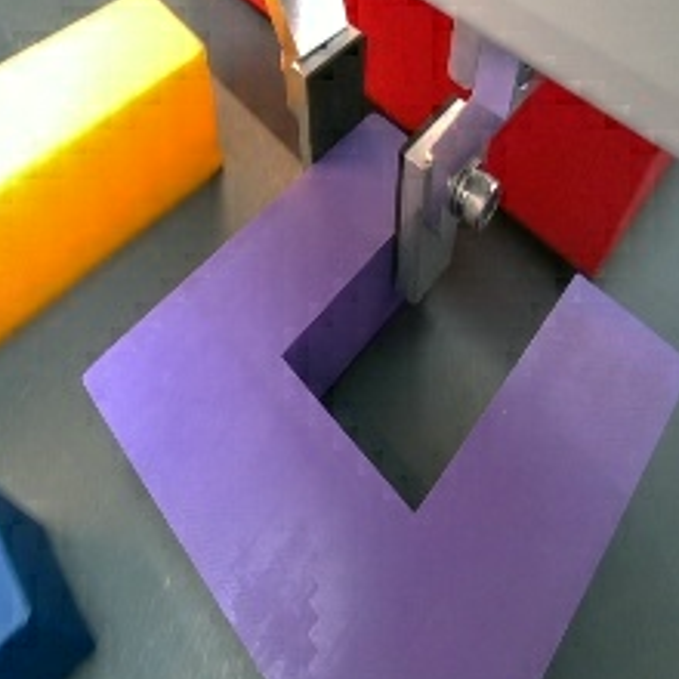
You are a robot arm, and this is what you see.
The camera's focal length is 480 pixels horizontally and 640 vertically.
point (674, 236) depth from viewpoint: 6.6 in
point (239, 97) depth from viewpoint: 7.8 in
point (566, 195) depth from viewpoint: 5.7 in
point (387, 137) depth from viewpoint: 6.2 in
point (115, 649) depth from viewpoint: 4.5 in
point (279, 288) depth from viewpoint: 5.2 in
